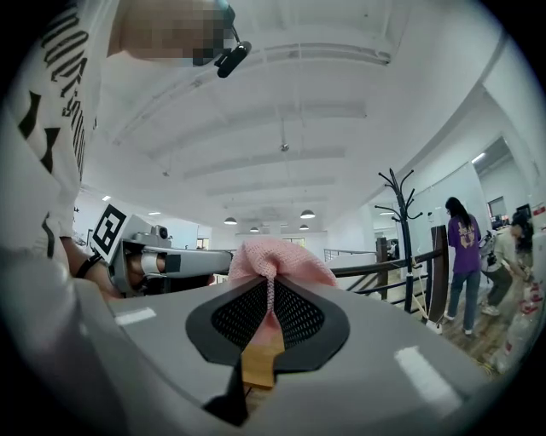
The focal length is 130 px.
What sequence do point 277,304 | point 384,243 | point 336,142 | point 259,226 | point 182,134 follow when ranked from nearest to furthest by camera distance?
point 277,304 < point 384,243 < point 182,134 < point 336,142 < point 259,226

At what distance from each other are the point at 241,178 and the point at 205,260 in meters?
4.578

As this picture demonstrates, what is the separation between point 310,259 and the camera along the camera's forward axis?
0.107m

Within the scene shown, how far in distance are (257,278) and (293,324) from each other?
4.5 centimetres

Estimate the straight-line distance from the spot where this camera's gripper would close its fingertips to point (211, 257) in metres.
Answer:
0.072

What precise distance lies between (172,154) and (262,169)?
2750 millimetres

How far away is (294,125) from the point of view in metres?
2.534

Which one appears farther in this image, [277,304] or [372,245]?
[372,245]

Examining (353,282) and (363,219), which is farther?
(363,219)

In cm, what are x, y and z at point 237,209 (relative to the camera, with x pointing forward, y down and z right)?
(643.1, -19.3, -185.1)

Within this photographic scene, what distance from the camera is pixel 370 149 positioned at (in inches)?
80.99

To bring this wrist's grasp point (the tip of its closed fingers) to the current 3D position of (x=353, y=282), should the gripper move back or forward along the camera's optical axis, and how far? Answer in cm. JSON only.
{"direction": "forward", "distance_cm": 203.8}

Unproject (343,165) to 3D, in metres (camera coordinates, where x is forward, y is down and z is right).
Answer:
(3.677, -1.539, 2.223)

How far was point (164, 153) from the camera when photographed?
9.151 ft

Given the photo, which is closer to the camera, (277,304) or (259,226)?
(277,304)

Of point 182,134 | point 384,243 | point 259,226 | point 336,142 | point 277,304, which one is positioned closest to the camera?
point 277,304

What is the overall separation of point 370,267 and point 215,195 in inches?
219.47

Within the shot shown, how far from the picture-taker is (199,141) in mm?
2709

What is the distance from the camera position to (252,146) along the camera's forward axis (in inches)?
124.08

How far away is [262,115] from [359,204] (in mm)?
3128

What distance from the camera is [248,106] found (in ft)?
6.752

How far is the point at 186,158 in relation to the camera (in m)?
3.205

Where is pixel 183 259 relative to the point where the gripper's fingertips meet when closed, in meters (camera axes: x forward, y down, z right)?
(0.012, -0.003, -0.091)

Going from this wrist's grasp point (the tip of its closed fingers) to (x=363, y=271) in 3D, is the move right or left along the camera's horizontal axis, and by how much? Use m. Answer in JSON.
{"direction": "right", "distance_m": 0.784}

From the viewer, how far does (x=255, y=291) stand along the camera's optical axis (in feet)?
0.288

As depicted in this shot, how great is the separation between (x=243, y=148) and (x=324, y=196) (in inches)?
153.87

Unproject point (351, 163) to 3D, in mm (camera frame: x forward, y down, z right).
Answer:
(3094, -1369, 2121)
